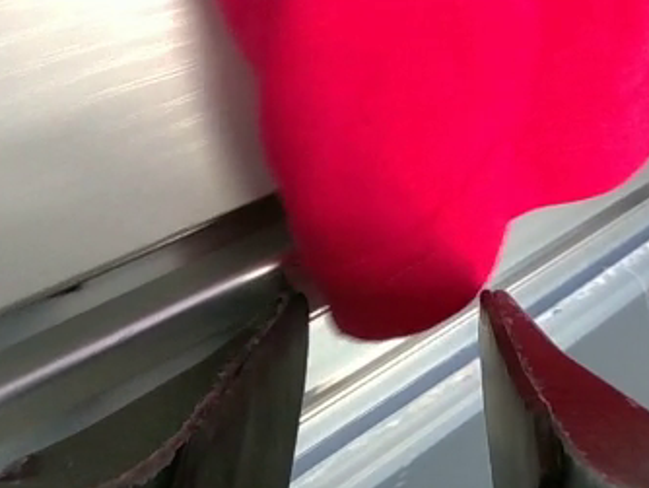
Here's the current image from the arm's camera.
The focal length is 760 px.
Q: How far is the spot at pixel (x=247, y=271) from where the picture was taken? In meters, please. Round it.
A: Approx. 0.14 meters
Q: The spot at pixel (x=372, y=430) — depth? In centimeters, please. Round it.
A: Approx. 20 centimeters
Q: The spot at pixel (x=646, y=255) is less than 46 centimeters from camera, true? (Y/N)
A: Y
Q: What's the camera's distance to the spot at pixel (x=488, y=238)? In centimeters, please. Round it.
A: Approx. 16 centimeters
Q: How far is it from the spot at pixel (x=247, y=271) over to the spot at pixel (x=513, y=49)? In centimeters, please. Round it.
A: Approx. 7 centimeters
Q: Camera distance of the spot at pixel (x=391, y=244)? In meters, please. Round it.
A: Approx. 0.15 meters
